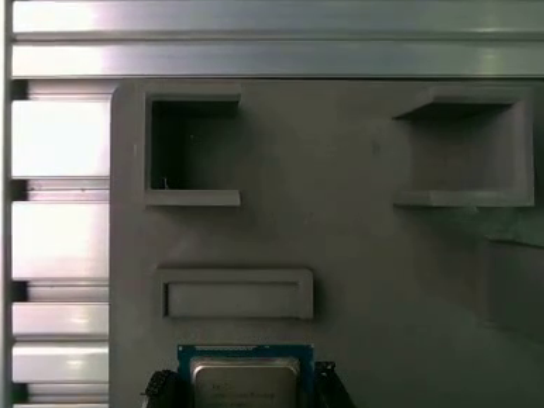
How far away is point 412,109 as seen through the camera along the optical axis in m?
0.201

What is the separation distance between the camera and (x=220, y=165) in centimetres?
21.2

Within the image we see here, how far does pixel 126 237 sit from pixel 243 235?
45 millimetres

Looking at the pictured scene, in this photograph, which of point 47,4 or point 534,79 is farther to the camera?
point 534,79

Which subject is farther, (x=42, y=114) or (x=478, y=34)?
(x=478, y=34)

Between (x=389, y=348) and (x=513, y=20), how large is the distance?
5.54 inches

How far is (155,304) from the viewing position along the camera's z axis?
0.201 meters

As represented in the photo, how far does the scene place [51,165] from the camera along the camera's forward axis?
21.2 cm

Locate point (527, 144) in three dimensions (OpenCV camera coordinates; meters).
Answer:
(0.081, -0.019, 0.185)

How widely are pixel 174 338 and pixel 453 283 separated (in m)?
0.109

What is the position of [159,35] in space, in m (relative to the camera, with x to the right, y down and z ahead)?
(-0.045, -0.067, 0.217)

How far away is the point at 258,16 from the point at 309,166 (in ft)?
0.210

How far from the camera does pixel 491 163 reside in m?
0.200

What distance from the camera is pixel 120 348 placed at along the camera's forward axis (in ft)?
0.688

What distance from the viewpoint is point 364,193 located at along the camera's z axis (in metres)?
0.219

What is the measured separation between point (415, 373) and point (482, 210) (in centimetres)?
6.8

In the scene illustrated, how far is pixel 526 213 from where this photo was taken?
8.95 inches

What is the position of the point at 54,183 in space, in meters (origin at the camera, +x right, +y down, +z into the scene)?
(-0.087, -0.008, 0.215)

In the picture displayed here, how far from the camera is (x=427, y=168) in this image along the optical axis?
22.1 cm

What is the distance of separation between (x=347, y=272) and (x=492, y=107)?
0.257ft

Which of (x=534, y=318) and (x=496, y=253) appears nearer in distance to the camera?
(x=534, y=318)
